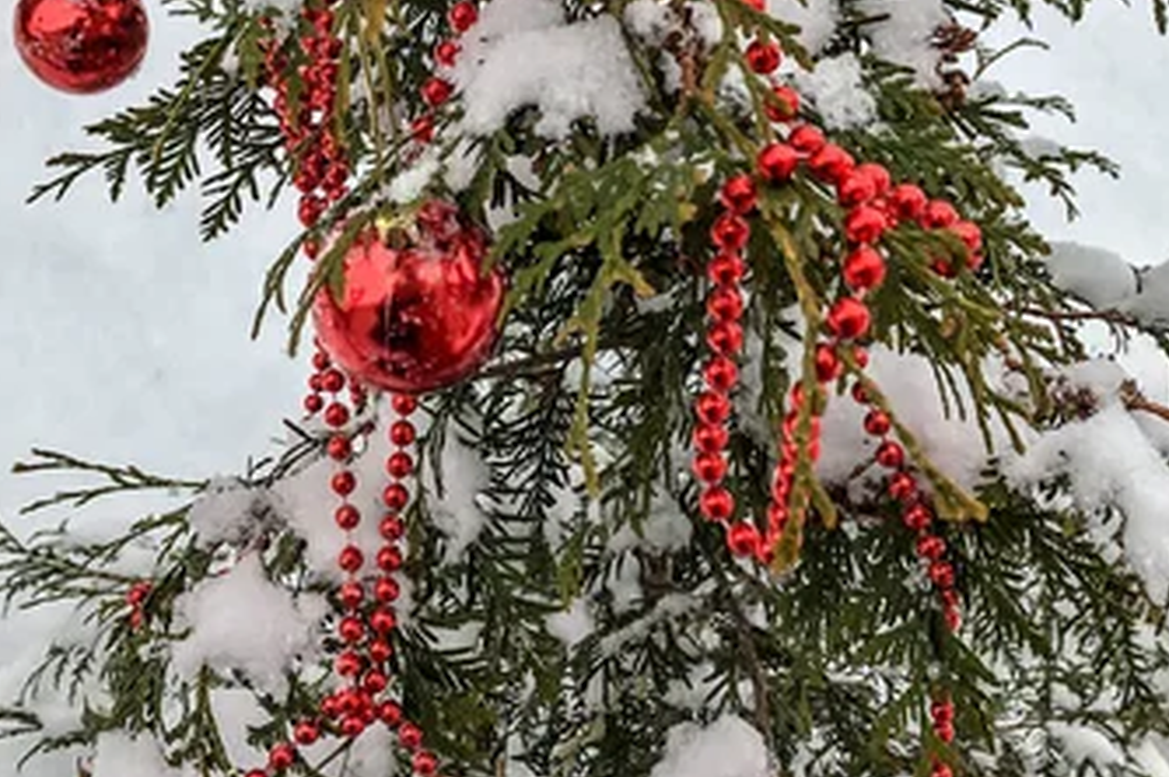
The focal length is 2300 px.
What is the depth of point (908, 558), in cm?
84.4
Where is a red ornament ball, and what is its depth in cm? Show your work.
Position in the image: (414, 306)
Edges: (344, 372), (484, 232)
Size in pixels = sqrt((484 - 344)^2 + (372 - 232)^2) = 198 px
Physical size ≈ 6.2 cm
Distance from the camera = focal length * physical size / size in pixels = 2300 * 6.2 / 198 = 72.0 cm
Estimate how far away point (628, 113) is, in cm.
73.6
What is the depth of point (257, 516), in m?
0.92
